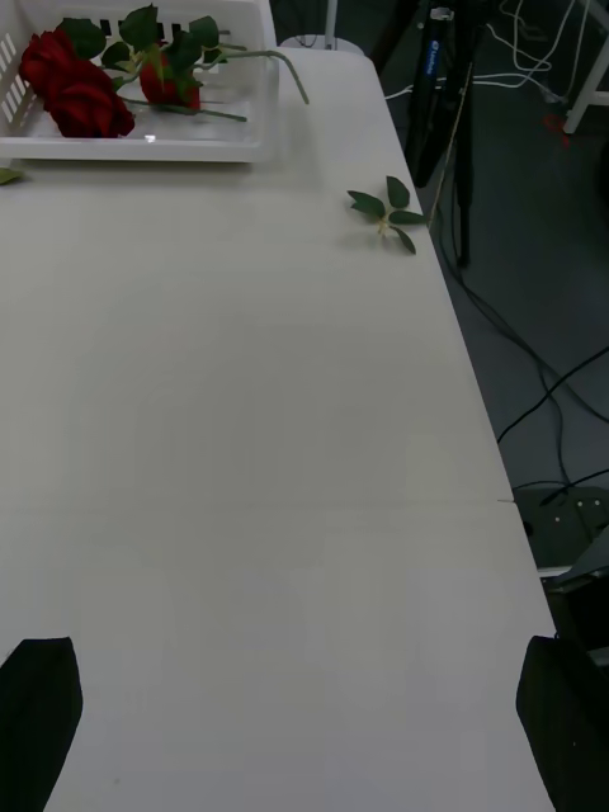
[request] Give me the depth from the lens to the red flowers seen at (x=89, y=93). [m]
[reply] 0.592 m
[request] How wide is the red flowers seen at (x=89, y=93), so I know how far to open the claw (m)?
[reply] 0.087 m
